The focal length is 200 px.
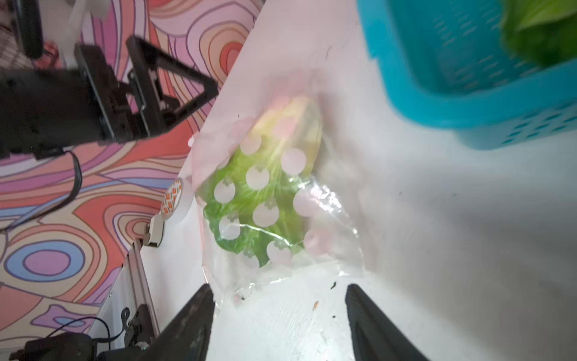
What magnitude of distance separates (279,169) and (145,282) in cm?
41.0

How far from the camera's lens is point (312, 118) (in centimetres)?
23.0

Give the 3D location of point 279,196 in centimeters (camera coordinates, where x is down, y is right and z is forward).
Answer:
(1.6, 0.1, 20.9)

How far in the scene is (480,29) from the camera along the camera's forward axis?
7.20 inches

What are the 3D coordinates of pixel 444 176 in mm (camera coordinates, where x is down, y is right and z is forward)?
(-3, 136, 165)

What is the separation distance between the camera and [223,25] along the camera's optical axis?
54.0cm

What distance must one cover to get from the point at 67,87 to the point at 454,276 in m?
0.319

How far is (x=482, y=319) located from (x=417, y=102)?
137 millimetres

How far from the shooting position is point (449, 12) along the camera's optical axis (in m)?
0.207

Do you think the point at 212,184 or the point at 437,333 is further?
the point at 212,184

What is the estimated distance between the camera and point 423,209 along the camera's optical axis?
0.167 metres

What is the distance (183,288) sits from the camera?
0.338 metres

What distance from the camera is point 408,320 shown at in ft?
0.491

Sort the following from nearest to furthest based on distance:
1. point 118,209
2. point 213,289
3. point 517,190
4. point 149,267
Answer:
point 517,190 → point 213,289 → point 149,267 → point 118,209

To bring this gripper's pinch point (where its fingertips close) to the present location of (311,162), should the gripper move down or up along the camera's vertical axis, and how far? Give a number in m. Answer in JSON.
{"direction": "up", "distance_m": 0.068}

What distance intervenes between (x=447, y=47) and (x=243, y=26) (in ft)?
1.782

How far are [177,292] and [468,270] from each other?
1.273 ft

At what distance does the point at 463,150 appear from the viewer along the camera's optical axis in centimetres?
16.3

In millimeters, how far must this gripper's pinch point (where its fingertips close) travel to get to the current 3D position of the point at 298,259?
113

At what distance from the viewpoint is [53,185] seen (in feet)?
1.365

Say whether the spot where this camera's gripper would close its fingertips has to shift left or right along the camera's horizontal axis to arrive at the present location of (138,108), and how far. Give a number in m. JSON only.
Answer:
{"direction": "left", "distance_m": 0.117}

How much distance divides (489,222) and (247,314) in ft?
0.801

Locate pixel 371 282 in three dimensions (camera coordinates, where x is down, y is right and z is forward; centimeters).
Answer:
(8.2, 8.0, 17.3)

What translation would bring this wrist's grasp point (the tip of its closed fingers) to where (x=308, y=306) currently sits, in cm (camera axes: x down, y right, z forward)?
(6.6, 2.9, 10.5)

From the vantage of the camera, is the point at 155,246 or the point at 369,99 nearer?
the point at 369,99

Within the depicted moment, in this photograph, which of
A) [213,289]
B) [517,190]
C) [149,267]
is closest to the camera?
[517,190]

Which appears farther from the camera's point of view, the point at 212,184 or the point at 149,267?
the point at 149,267
